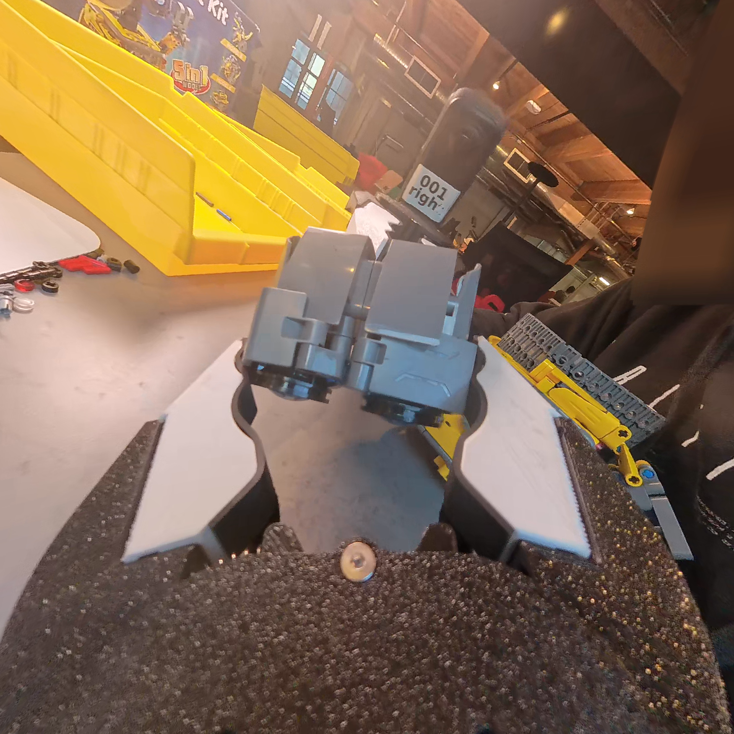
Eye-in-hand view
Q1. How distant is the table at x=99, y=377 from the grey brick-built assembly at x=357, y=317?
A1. 15.8cm

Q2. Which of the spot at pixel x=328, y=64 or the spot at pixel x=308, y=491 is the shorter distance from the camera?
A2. the spot at pixel x=308, y=491

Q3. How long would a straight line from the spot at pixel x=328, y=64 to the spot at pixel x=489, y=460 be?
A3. 588.6cm

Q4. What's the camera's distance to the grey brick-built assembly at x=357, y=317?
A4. 10.8cm

